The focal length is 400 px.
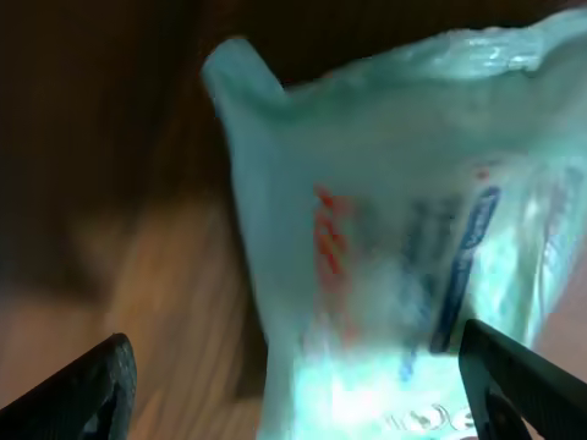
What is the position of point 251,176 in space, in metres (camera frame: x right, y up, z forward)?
(-0.009, 0.010, 0.088)

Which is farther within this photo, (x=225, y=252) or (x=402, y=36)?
(x=225, y=252)

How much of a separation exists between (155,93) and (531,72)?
0.259 feet

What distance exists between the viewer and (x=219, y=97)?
81 mm

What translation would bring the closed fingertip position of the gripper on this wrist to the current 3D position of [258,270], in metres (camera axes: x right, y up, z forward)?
(-0.008, 0.022, 0.006)

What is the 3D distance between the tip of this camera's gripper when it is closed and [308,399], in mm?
21

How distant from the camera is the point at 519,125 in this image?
0.085m

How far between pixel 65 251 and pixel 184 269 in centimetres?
3.0

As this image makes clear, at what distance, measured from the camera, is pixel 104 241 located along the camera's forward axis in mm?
100

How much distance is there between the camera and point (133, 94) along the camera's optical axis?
83 millimetres

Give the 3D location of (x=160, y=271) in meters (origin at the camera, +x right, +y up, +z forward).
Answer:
(-0.036, -0.014, 0.107)

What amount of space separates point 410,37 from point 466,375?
3.13 inches

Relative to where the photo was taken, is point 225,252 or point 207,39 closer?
point 207,39

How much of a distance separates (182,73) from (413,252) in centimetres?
6.3

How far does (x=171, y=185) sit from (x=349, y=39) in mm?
52

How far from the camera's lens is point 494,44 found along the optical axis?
79 millimetres

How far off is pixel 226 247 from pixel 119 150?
0.036m

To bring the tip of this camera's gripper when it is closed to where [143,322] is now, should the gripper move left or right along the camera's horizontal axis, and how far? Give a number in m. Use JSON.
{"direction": "left", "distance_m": 0.043}

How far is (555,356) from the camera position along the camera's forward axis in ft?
0.507

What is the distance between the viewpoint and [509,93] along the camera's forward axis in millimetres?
83

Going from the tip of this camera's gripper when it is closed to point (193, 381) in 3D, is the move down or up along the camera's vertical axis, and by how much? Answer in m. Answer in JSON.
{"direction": "down", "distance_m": 0.021}

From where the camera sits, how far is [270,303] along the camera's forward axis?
102 millimetres

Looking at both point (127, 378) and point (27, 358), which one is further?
point (27, 358)

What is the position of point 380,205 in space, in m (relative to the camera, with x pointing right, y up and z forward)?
(0.019, 0.003, 0.086)

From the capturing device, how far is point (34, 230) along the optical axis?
9.6 cm
